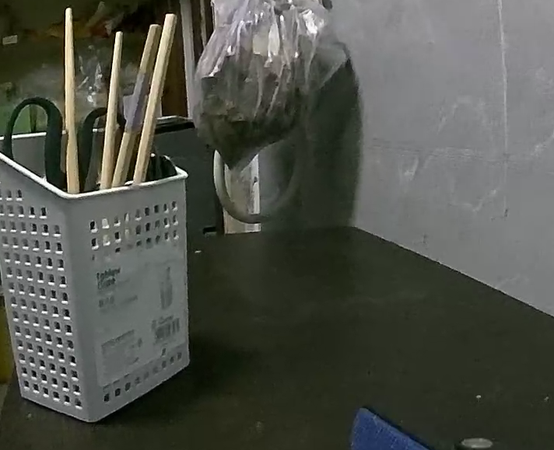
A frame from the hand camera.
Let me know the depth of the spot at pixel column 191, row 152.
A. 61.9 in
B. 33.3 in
A

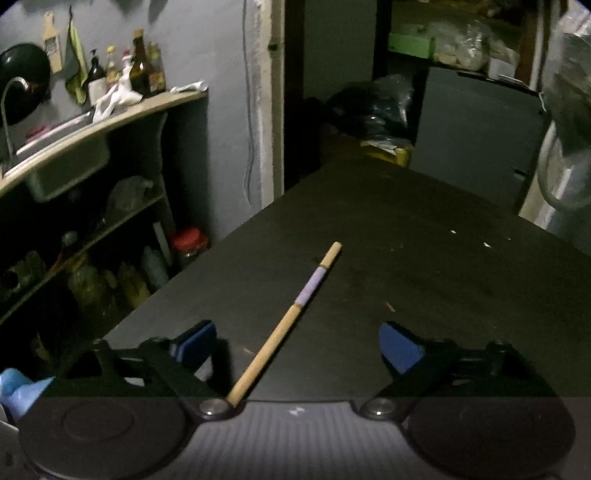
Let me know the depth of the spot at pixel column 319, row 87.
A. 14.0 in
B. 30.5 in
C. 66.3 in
C

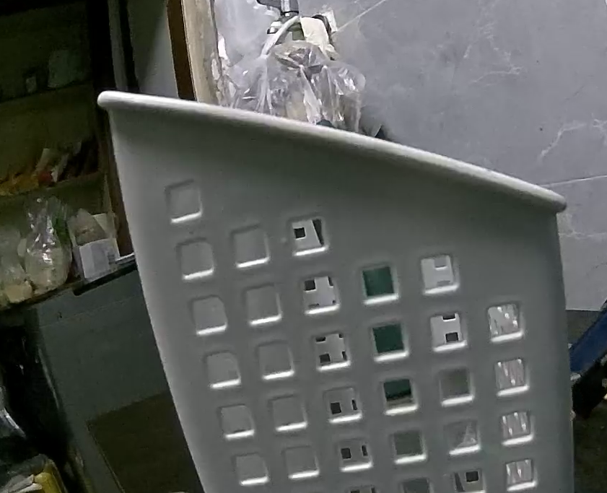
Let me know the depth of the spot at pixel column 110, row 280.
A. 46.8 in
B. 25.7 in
A

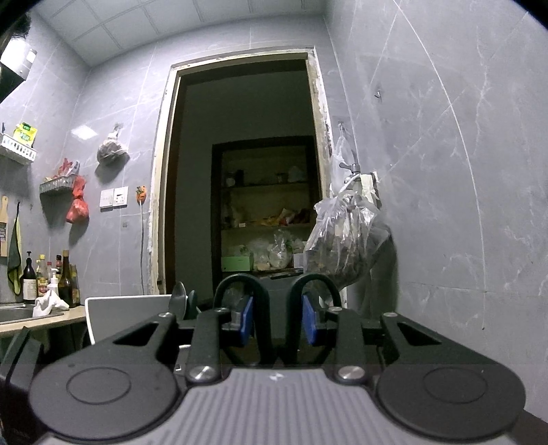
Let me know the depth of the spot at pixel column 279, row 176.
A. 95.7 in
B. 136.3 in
A

